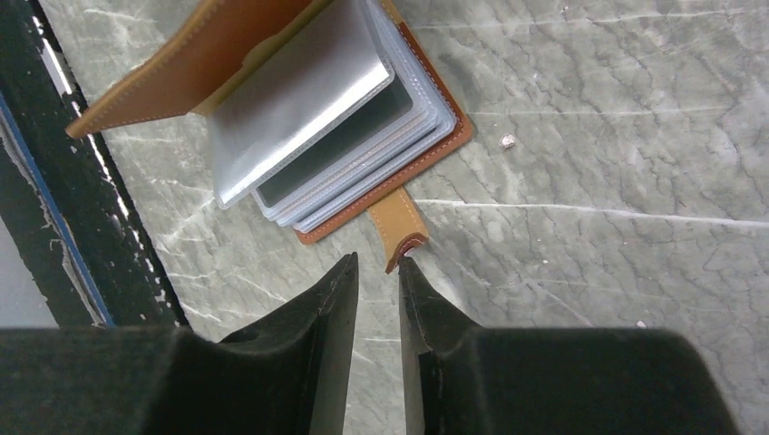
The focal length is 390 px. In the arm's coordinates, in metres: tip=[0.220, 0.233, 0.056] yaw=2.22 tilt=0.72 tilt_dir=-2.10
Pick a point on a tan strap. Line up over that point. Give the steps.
Tan strap: at (396, 217)
Where the gripper would land: (407, 237)
Gap right in the image ≈ -0.006 m
Gap up in the image ≈ 0.008 m
Image right, in the arm's axes = (cos(yaw), sin(yaw)) = (cos(2.22), sin(2.22)) = (-0.605, 0.797)
Image up, in the arm's axes = (-sin(yaw), cos(yaw)) = (-0.797, -0.605)
Move = gap right · image right + gap up · image up = -0.006 · (-0.605, 0.797) + 0.008 · (-0.797, -0.605) = (-0.003, -0.010) m
New position = tip + move = (0.220, 0.233) + (-0.003, -0.010) = (0.217, 0.223) m
Distance to move = √((-0.003)² + (-0.010)²) = 0.010 m
Lined up before the move (within 0.02 m)? 0.010 < 0.02, so yes
